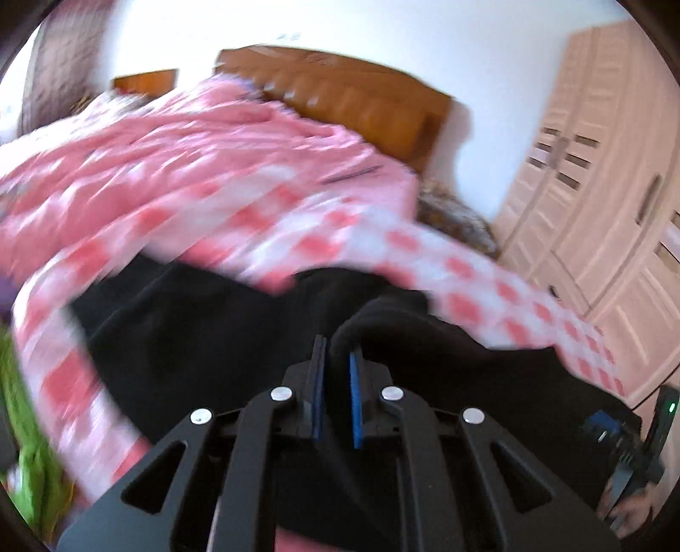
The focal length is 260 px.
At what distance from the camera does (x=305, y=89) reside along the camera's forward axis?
1.364 meters

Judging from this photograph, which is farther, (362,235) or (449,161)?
(449,161)

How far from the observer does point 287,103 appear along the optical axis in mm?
1420

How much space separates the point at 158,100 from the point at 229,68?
69.2 centimetres

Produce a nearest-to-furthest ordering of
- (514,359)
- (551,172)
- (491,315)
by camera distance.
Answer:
(514,359) < (491,315) < (551,172)

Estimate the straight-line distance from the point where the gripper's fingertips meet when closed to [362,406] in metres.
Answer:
0.058

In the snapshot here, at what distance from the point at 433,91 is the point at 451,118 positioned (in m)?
0.225

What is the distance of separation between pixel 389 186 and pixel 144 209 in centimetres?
95.8

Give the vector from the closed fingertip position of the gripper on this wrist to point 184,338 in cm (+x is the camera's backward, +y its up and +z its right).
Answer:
(-4.4, -1.1, -12.1)

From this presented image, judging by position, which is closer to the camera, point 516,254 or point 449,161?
point 516,254

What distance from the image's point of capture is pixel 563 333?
0.397 m

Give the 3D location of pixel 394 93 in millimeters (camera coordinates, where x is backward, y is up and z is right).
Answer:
(-1283, 1135, 331)

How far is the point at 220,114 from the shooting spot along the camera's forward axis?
888 millimetres

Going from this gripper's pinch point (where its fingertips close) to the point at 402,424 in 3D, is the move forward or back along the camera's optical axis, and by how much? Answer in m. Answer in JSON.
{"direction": "back", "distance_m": 0.066}

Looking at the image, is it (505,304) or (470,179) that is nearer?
(505,304)

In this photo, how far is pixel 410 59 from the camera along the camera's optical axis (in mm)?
1199

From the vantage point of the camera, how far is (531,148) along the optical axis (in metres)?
1.246

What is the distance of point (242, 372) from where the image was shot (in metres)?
0.163

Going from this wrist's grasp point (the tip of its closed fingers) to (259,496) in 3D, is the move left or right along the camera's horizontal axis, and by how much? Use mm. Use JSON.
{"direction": "left", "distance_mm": 17}

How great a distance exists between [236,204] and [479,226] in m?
1.474

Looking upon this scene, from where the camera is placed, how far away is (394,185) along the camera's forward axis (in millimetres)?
1091

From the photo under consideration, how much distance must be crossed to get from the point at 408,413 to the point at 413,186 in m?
1.334

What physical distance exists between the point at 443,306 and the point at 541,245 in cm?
107.7

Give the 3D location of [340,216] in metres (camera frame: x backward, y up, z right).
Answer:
(-0.462, 0.113, 0.000)

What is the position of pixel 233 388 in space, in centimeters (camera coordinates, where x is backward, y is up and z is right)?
(-15.3, -7.2, -7.0)

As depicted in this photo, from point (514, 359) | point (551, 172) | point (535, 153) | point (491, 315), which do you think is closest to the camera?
point (514, 359)

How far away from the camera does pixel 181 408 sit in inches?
5.33
